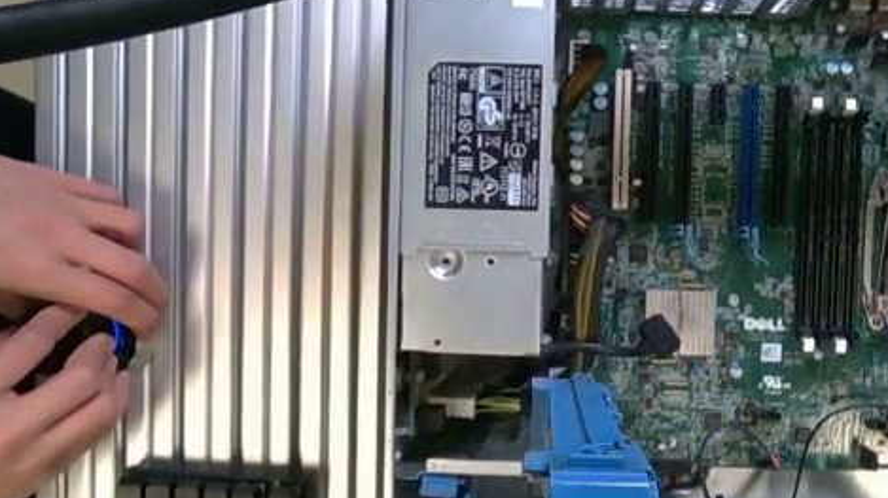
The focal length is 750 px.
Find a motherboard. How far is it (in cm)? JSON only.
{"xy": [824, 231], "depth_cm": 47.4}
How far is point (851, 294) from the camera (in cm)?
47.7
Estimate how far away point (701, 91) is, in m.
0.47
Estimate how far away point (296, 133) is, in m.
0.50
